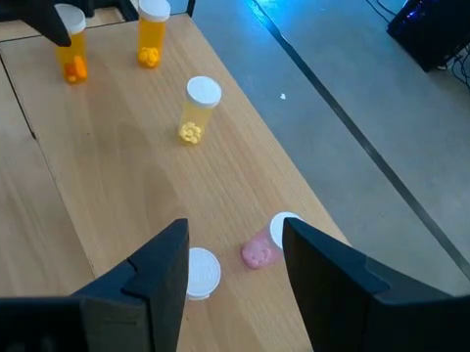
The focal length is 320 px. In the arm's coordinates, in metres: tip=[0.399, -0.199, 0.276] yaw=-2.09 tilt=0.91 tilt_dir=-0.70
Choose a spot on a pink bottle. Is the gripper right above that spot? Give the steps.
Pink bottle: pixel (258, 253)
Going straight down, the gripper lands at: (200, 277)
Error right in the image ≈ 0.053 m
Error up in the image ≈ 0.032 m
Image right, in the arm's axes = (cos(yaw), sin(yaw)) = (cos(-2.09), sin(-2.09)) = (-0.496, -0.868)
Image up, in the arm's axes = (-sin(yaw), cos(yaw)) = (0.868, -0.496)
Move = error right * image right + error up * image up = 0.053 * (-0.496, -0.868) + 0.032 * (0.868, -0.496) = (0.001, -0.062) m
Goal = tip + move = (0.399, -0.199) + (0.001, -0.062) = (0.400, -0.261) m
Length of the move = sqrt(0.001^2 + (-0.062)^2) = 0.062 m
Lined up (within 0.02 m)? 0.062 >= 0.02, so no
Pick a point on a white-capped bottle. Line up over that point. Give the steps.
White-capped bottle: pixel (202, 271)
Going straight down, the gripper lands at: (200, 277)
Error right in the image ≈ 0.000 m
Error up in the image ≈ 0.004 m
Image right, in the arm's axes = (cos(yaw), sin(yaw)) = (cos(-2.09), sin(-2.09)) = (-0.496, -0.868)
Image up, in the arm's axes = (-sin(yaw), cos(yaw)) = (0.868, -0.496)
Move = error right * image right + error up * image up = 0.000 * (-0.496, -0.868) + 0.004 * (0.868, -0.496) = (0.003, -0.002) m
Goal = tip + move = (0.399, -0.199) + (0.003, -0.002) = (0.402, -0.201) m
Length of the move = sqrt(0.003^2 + (-0.002)^2) = 0.004 m
Lined up before the move (within 0.02 m)? 0.004 < 0.02, so yes
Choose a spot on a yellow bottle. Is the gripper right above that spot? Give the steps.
Yellow bottle: pixel (197, 110)
Going straight down, the gripper lands at: (200, 277)
Error right in the image ≈ -0.004 m
Error up in the image ≈ 0.126 m
Image right, in the arm's axes = (cos(yaw), sin(yaw)) = (cos(-2.09), sin(-2.09)) = (-0.496, -0.868)
Image up, in the arm's axes = (-sin(yaw), cos(yaw)) = (0.868, -0.496)
Move = error right * image right + error up * image up = -0.004 * (-0.496, -0.868) + 0.126 * (0.868, -0.496) = (0.111, -0.059) m
Goal = tip + move = (0.399, -0.199) + (0.111, -0.059) = (0.510, -0.258) m
Length of the move = sqrt(0.111^2 + (-0.059)^2) = 0.126 m
Lined up (within 0.02 m)? 0.126 >= 0.02, so no
